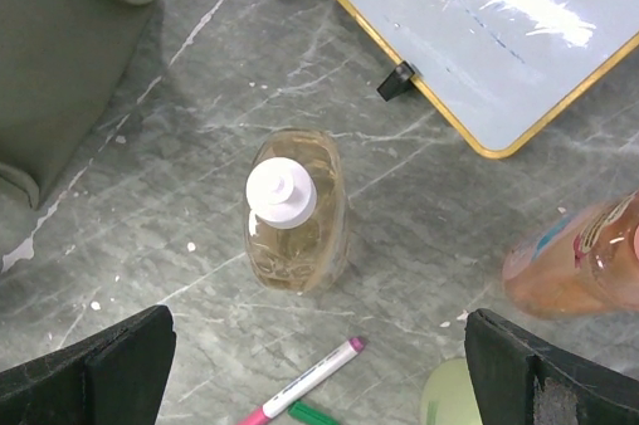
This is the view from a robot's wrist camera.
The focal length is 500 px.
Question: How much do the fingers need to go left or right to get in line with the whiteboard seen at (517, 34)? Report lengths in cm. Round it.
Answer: 13 centimeters to the right

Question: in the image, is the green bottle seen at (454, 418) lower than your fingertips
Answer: yes

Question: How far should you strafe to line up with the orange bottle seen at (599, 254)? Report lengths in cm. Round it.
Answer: 13 centimeters to the right

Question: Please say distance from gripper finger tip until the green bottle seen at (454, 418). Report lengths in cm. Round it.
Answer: 16 centimeters

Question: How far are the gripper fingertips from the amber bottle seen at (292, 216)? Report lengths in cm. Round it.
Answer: 8 centimeters

